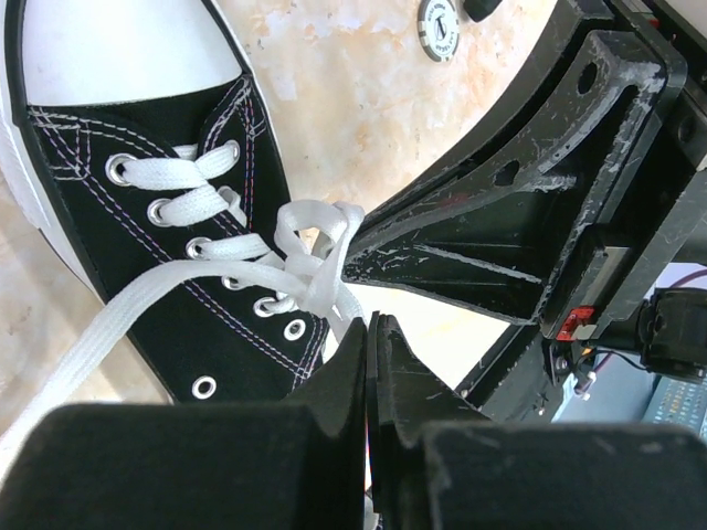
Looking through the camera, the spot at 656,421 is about 78.6 centimetres away.
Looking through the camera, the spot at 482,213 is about 16.0 centimetres away.
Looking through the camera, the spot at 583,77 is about 12.0 centimetres away.
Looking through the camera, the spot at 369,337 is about 12.4 centimetres away.
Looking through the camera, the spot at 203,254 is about 16.2 centimetres away.
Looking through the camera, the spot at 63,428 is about 3.4 centimetres away.
